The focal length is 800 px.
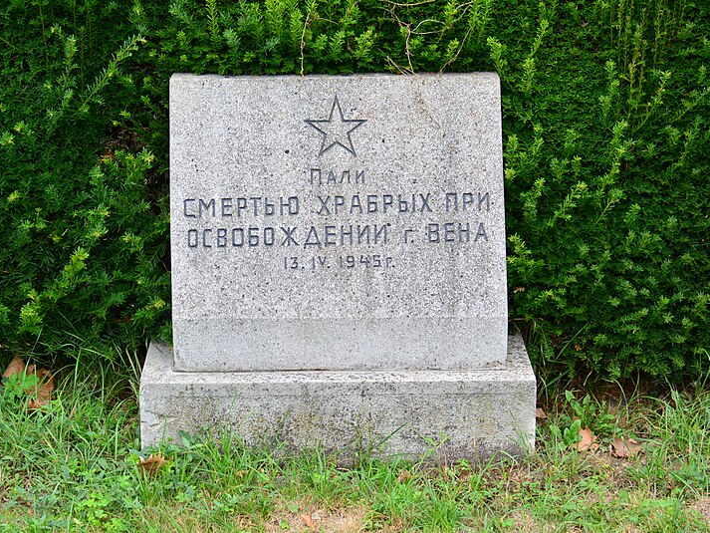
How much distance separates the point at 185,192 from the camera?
297cm

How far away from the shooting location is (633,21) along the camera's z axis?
3.07m

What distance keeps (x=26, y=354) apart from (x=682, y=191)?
8.79 ft

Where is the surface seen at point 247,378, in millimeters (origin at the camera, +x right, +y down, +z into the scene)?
(-396, 410, 2938)

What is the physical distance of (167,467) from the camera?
278 cm

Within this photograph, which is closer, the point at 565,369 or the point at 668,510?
the point at 668,510

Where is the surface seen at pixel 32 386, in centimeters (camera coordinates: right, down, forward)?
(-127, 47, 314)

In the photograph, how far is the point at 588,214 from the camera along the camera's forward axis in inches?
124

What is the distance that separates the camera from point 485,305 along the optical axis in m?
2.99

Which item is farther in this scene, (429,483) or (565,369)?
(565,369)

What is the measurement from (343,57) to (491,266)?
97 cm

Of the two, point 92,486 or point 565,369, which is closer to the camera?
point 92,486

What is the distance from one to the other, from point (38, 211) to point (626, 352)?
2368 mm

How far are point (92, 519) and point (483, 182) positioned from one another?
1809mm

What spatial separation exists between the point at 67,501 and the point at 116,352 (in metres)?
0.68

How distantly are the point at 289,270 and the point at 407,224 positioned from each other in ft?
1.56

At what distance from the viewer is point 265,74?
3.06 metres

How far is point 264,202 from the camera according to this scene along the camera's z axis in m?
2.99

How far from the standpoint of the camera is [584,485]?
2.86m

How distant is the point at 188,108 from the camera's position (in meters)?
3.00

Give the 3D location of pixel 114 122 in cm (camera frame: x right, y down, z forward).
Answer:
(-94, -56, 311)
